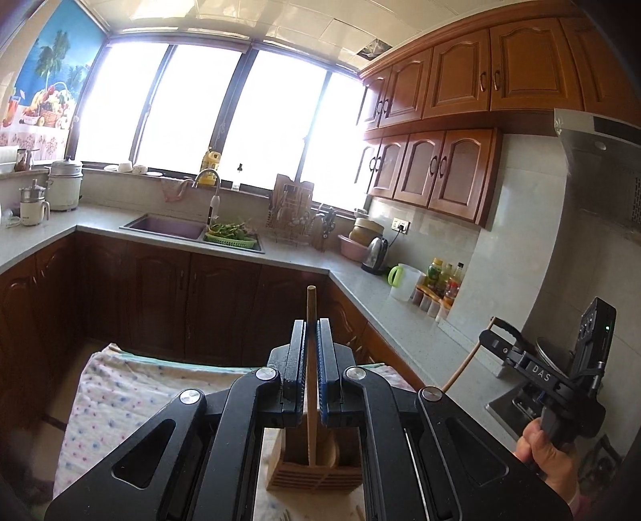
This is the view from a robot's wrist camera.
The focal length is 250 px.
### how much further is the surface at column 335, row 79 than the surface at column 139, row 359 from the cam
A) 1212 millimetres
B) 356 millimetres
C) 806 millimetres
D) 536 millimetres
A

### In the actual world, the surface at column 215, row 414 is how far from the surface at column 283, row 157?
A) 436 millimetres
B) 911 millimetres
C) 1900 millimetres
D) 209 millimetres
C

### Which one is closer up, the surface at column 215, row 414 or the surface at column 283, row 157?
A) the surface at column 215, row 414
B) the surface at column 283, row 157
A

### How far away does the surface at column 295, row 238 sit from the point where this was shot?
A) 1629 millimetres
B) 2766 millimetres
A

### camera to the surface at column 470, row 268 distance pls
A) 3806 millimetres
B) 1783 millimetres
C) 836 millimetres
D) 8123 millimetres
C

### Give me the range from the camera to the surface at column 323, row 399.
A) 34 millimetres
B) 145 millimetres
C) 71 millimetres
C

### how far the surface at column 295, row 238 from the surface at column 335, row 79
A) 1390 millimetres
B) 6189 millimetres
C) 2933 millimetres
A

